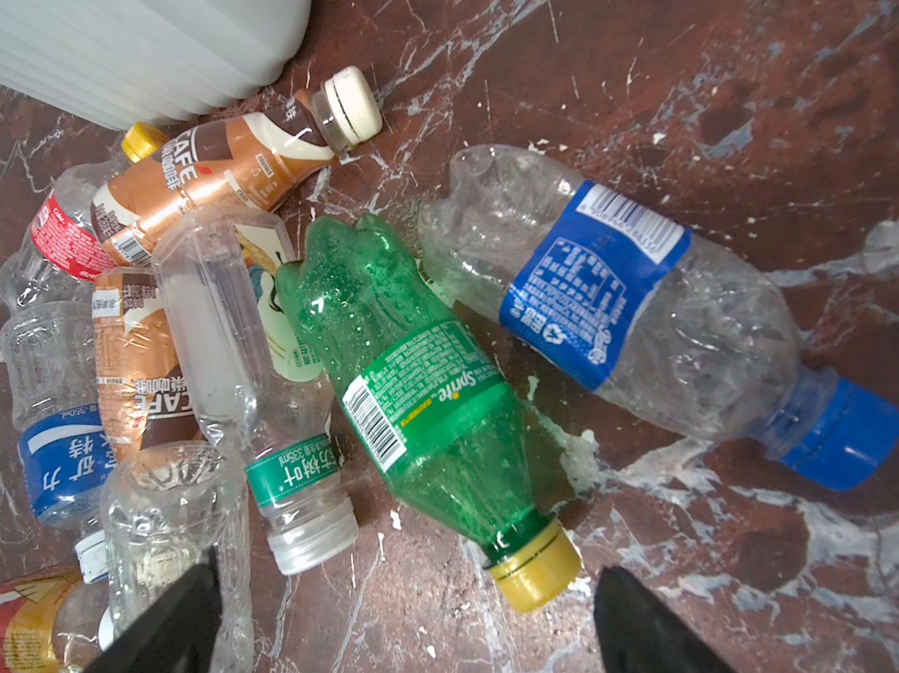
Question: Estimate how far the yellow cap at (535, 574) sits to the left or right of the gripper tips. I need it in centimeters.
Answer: 4.6 centimeters right

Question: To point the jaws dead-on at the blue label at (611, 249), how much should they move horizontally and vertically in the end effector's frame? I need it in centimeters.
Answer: 7.1 centimeters right, 4.3 centimeters up

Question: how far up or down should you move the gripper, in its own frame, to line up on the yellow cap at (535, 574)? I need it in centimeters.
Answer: 4.7 centimeters down

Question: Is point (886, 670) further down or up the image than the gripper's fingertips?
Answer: down

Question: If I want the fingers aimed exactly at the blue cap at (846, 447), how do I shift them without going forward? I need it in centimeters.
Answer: 12.8 centimeters right, 0.2 centimeters up

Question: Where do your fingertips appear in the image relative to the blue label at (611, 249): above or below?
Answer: below

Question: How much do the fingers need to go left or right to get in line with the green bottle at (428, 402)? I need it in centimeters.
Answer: 1.1 centimeters right

